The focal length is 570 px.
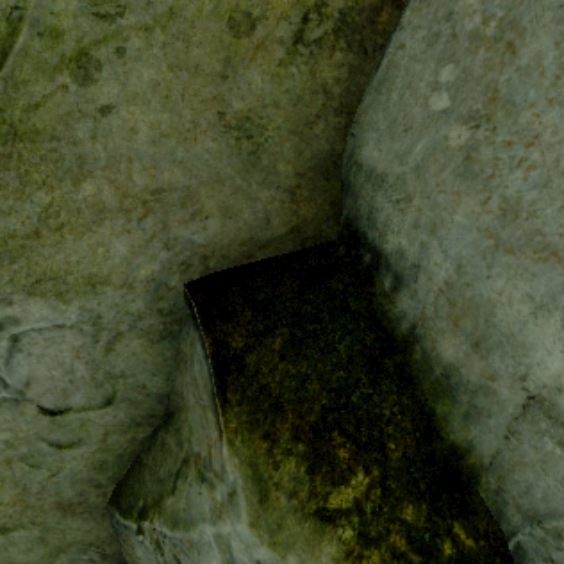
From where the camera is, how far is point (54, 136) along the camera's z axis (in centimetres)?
217

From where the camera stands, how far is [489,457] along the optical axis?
209 cm

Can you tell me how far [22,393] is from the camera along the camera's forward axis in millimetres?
2628

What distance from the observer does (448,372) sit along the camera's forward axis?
216 centimetres

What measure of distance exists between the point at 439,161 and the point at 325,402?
961 millimetres

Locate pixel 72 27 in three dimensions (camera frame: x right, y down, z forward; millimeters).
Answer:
(-805, -980, 2070)

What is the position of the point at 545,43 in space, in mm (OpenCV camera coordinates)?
(773, -704, 1596)

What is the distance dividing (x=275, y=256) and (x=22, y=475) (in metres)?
1.58

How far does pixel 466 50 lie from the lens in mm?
1797

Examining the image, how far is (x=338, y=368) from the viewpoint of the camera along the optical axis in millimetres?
2232

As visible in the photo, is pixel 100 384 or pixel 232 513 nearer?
pixel 232 513

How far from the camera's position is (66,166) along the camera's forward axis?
2207 mm

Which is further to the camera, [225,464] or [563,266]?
[225,464]

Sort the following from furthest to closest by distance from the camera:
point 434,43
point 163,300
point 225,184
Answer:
point 163,300
point 225,184
point 434,43

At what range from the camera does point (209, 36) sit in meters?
2.16

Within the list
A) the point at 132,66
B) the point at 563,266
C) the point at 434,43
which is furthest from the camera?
the point at 132,66

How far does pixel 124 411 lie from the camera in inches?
107

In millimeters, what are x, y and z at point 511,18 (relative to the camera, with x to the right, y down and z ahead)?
(703, -811, 1655)

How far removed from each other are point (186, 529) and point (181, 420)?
0.42 meters

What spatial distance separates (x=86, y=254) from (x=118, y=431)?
89 centimetres

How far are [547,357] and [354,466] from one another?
0.74 metres

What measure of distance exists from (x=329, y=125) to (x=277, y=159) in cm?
26

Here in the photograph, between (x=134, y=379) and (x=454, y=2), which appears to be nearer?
(x=454, y=2)
